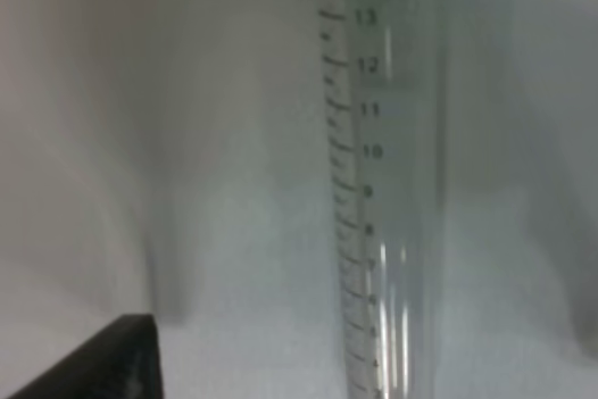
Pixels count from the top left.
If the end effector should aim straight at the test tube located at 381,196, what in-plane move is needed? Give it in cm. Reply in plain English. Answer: Move 0.0 cm right and 2.7 cm up.
